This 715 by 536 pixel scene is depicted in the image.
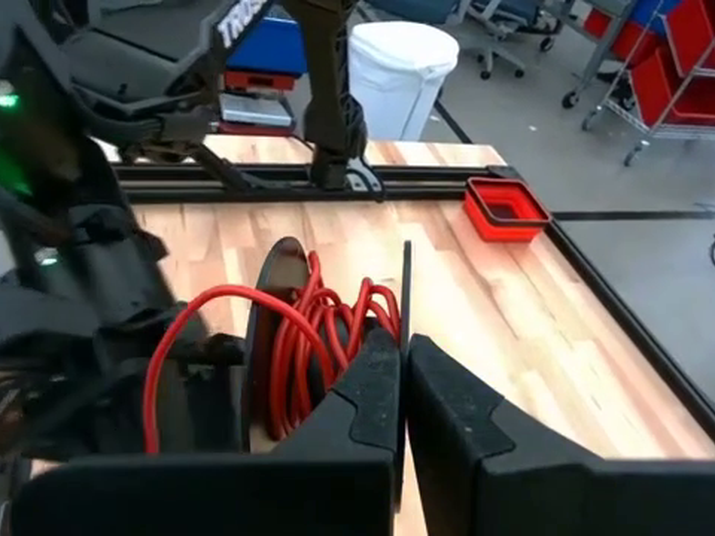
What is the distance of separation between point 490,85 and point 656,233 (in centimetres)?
158.3

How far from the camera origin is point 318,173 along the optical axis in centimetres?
74.2

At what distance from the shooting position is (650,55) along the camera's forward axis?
116.33 inches

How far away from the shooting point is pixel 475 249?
75.5 cm

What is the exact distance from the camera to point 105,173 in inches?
9.05

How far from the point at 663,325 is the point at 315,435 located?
2.292m

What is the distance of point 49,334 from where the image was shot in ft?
0.446

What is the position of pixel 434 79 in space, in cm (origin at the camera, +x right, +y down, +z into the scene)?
(29.8, -73.3, 187.2)

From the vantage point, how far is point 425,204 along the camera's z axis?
812 millimetres

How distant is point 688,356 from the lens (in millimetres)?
1866

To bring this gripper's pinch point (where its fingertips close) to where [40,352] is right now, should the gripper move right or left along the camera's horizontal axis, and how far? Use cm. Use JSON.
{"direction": "left", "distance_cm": 10.5}

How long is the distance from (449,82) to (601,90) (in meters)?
1.189

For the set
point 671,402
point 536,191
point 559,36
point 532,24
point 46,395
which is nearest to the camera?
point 46,395

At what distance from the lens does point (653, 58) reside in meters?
2.886

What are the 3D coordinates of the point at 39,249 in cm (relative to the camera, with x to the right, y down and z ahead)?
(-13.5, -0.8, 20.3)

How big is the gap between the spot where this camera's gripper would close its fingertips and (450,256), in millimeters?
632

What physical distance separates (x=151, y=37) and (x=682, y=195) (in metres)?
3.288

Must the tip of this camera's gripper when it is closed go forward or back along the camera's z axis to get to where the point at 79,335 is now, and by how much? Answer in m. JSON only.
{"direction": "forward", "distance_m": 0.036}

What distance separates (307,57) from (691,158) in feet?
11.827

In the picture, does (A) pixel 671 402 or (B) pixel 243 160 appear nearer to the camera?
(A) pixel 671 402

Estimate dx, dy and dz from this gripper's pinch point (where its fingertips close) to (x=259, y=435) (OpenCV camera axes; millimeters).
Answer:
(-35, 23, 11)

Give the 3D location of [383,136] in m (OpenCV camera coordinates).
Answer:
(0.108, -0.549, 2.009)

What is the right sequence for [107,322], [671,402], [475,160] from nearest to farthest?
[107,322] → [671,402] → [475,160]

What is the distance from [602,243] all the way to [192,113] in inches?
94.12

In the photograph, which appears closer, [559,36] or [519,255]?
[519,255]

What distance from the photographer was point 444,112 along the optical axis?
2.948 meters

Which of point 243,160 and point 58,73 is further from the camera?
point 243,160
